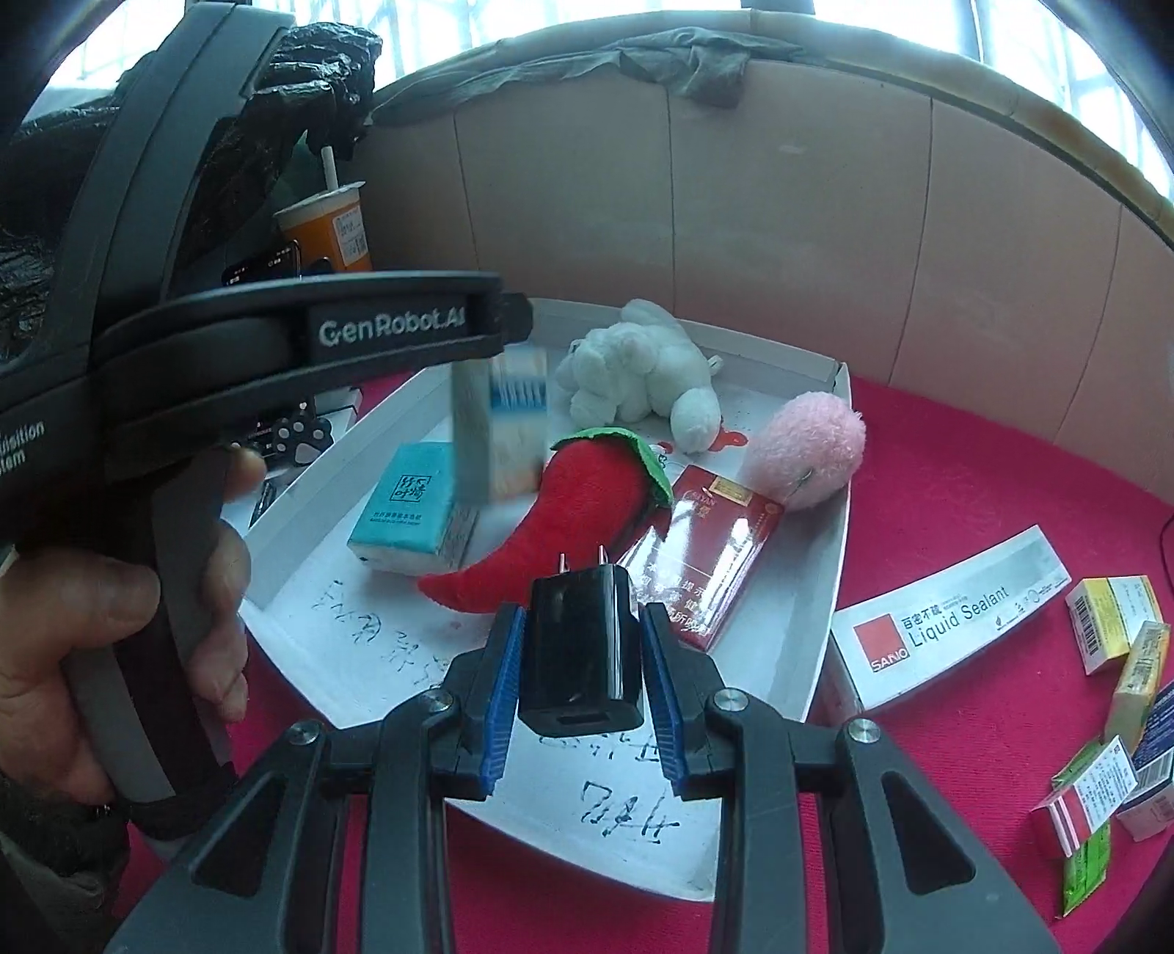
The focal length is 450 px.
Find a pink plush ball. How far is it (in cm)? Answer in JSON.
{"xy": [808, 448], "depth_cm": 17.2}
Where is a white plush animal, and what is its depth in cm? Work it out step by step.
Pixel: (629, 369)
Edge pixels: (568, 353), (711, 388)
Size in pixels = sqrt((711 - 568)^2 + (388 - 353)^2) = 147 px
True size ≈ 8.8 cm
Depth = focal length * true size / size in pixels = 450 * 8.8 / 147 = 26.9 cm
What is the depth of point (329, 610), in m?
0.200
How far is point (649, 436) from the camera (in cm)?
27.2
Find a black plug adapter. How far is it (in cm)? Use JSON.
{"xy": [580, 684], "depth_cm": 10.2}
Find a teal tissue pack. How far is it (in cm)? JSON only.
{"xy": [413, 528], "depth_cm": 19.6}
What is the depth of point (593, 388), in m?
0.257
